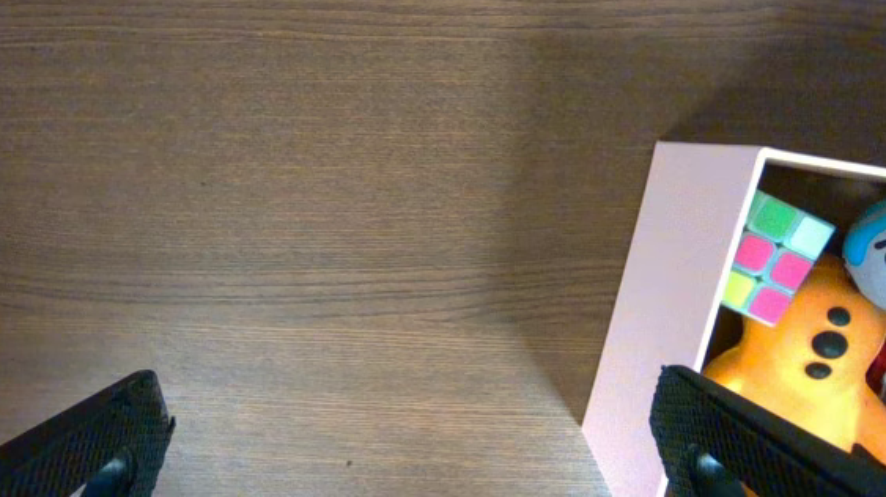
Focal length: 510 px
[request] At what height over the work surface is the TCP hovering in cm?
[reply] 21.8
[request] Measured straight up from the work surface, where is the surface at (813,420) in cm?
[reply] 5.9
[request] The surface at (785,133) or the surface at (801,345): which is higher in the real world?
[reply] surface at (801,345)
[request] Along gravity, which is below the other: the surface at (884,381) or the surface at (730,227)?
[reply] surface at (884,381)
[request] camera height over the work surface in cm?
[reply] 30.6
